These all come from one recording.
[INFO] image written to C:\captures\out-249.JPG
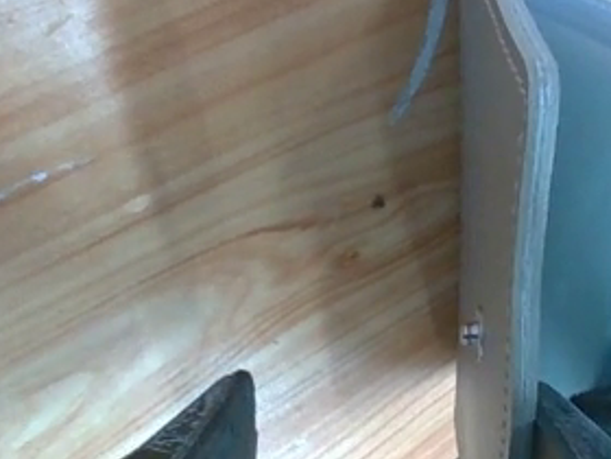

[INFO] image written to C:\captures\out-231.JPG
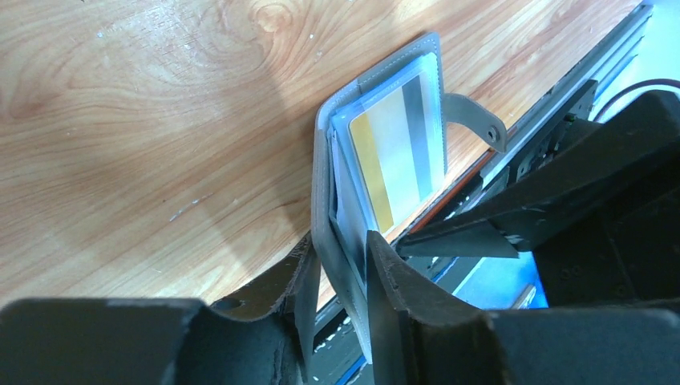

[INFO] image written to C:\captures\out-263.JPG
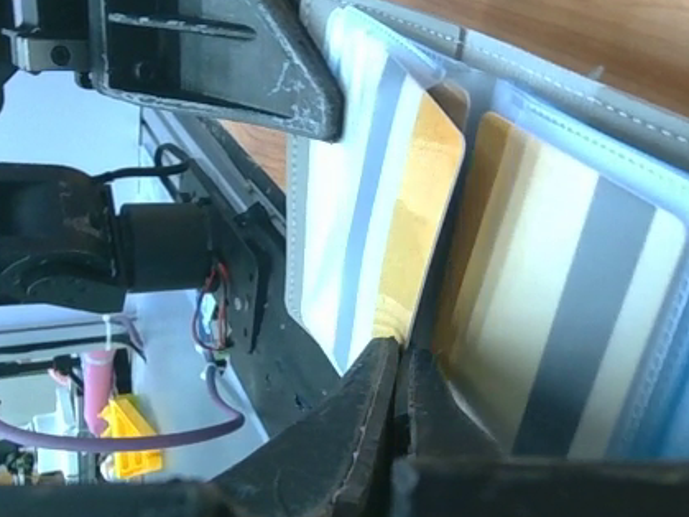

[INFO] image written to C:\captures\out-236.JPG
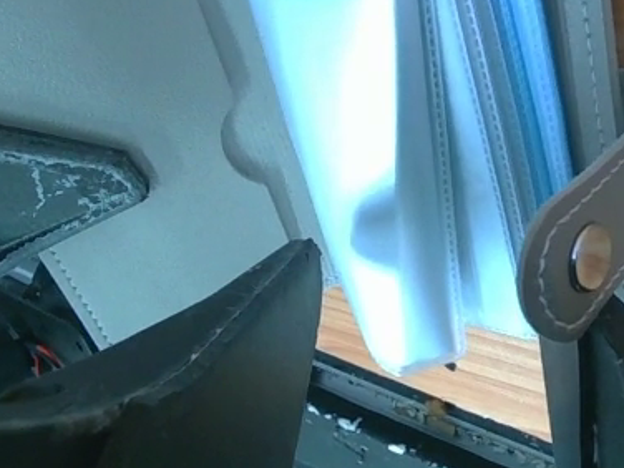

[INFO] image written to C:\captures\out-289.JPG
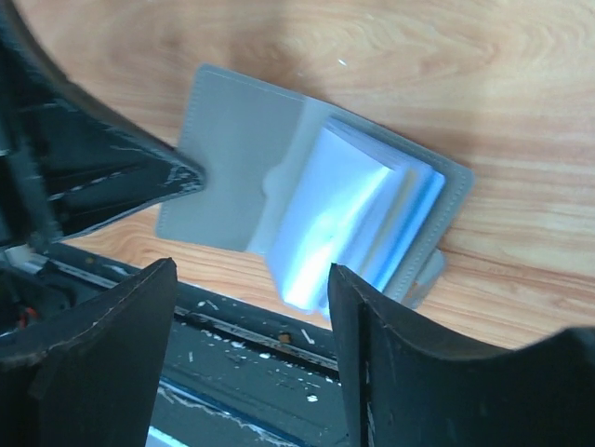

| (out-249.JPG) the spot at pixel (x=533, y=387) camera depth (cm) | 12.9 |
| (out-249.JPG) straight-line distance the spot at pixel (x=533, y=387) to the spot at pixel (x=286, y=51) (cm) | 6.7 |
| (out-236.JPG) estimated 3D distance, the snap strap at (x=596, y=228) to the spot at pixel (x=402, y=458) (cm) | 18.4 |
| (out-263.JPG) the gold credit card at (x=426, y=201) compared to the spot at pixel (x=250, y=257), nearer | gold credit card at (x=426, y=201) |
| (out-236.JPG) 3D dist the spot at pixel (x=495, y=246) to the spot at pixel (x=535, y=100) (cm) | 3.1 |
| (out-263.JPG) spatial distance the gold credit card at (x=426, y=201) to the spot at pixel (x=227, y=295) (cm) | 37.2 |
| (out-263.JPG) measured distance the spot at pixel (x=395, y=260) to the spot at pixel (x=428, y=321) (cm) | 1.6 |
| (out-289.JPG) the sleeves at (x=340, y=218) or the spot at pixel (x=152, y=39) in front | sleeves at (x=340, y=218) |
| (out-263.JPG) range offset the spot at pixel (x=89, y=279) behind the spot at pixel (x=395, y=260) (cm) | 30.1 |
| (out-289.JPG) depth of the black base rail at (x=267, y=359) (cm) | 28.7 |
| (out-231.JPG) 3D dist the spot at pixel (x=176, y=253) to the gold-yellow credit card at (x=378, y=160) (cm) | 10.8 |
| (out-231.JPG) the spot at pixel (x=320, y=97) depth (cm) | 15.8 |
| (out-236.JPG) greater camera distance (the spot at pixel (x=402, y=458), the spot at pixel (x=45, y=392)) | spot at pixel (x=402, y=458) |
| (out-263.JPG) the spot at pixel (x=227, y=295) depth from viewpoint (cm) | 49.7 |
